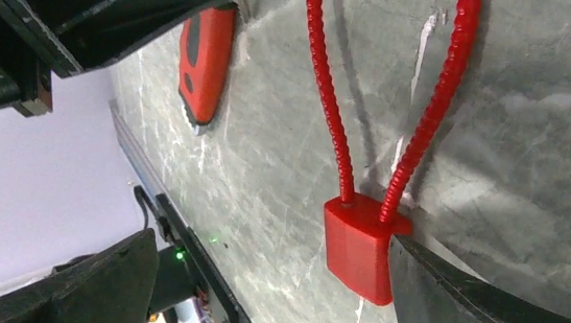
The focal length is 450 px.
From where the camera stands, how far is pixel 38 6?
14.9cm

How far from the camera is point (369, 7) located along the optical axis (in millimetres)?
145

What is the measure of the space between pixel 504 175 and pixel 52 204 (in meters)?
0.730

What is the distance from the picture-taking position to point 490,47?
0.368ft

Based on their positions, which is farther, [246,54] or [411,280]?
[246,54]

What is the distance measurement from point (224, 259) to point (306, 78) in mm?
259

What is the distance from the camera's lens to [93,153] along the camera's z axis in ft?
2.298

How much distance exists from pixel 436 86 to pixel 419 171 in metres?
0.035

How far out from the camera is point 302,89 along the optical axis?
195 millimetres

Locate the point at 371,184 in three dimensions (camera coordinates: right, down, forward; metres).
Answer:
(0.033, 0.009, 0.174)

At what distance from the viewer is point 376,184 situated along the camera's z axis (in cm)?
17.1

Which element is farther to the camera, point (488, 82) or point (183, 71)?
point (183, 71)

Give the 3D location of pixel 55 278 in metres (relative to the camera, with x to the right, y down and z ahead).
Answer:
(-0.050, 0.026, 0.098)

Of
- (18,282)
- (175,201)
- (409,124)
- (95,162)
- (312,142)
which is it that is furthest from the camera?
(18,282)

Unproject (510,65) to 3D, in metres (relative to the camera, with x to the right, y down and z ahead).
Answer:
(0.054, -0.023, 0.109)

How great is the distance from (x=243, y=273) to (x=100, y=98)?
0.415 m

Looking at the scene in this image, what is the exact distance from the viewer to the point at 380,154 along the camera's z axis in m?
0.163

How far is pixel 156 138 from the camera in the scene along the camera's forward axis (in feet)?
1.598

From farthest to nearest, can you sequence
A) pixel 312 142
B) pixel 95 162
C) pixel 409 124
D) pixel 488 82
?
1. pixel 95 162
2. pixel 312 142
3. pixel 409 124
4. pixel 488 82

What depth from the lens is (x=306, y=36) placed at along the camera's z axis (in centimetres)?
18.0

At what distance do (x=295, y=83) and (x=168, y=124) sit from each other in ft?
0.828

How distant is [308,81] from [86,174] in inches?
24.31

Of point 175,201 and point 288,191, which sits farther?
point 175,201
